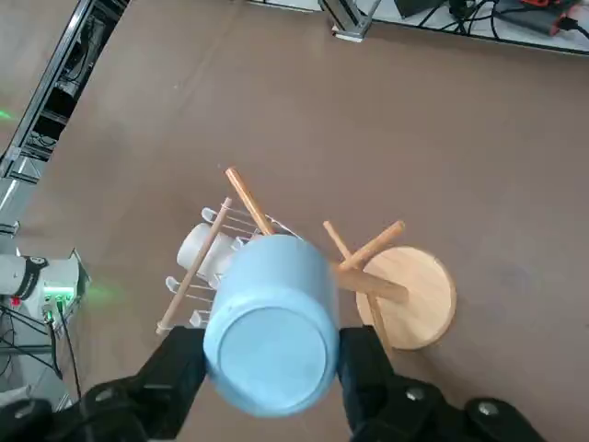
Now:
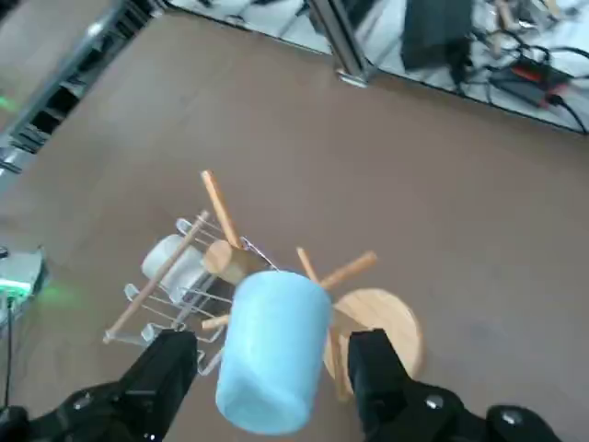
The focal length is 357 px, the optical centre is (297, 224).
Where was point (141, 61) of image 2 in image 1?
[128, 49]
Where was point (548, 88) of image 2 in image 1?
[557, 12]
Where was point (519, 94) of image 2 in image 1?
[527, 23]
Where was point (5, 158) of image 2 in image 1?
[18, 170]
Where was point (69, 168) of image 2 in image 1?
[83, 171]
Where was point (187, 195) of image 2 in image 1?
[202, 181]
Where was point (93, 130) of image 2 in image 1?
[97, 129]
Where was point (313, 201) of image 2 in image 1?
[328, 168]
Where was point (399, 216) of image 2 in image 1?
[416, 172]
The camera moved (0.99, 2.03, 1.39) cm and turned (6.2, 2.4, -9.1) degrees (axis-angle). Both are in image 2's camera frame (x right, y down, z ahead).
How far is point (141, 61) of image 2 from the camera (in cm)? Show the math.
In image 1: (128, 49)
Lens distortion: small
Corrected for the turn = (128, 49) rotated by (-6.2, -2.4, 9.1) degrees = (144, 67)
Shift in y = 67 − 61 = 6 px, too small to triangulate
Estimated depth ≈ 139.3 cm
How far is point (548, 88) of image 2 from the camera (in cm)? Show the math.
In image 1: (557, 12)
Lens distortion: small
Corrected for the turn = (557, 12) rotated by (-6.2, -2.4, 9.1) degrees = (548, 105)
Shift in y = 105 − 88 = 17 px
Pixels from centre = 105 − 224 = -119 px
Depth = (focal length × move down − pixels from centre × move ahead) ÷ shift = (357 × 2.03 − (-119) × 1.39) ÷ 17 = (724.71 − (-165.41)) ÷ 17 = 890.12 ÷ 17 = 52.4 cm
